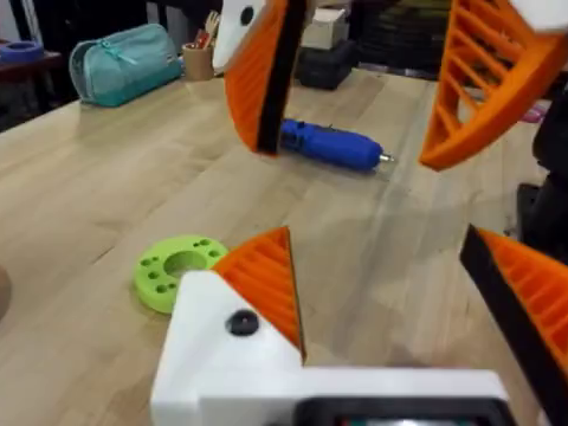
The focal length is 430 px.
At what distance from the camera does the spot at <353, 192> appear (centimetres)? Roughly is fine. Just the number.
55
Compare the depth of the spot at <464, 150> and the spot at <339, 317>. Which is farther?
spot at <339, 317>
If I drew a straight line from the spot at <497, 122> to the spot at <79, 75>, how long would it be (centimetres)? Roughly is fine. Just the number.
70
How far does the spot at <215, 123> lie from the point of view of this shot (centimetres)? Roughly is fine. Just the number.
70
